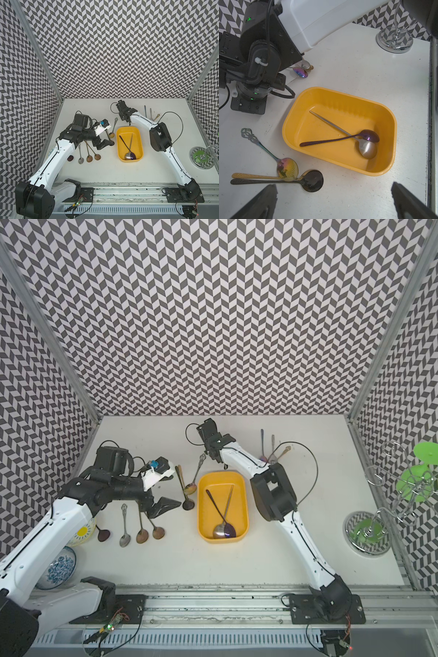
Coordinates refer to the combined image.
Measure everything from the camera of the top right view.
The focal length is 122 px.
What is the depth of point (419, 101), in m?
0.38
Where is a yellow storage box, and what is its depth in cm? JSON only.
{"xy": [294, 121], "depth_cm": 31.0}
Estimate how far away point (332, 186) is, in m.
0.28
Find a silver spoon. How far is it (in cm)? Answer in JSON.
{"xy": [367, 149], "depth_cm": 29.5}
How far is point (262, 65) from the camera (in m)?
0.16
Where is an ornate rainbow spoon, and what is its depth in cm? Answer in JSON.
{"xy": [287, 169], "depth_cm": 27.3}
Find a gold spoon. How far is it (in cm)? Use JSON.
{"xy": [255, 176], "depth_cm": 28.3}
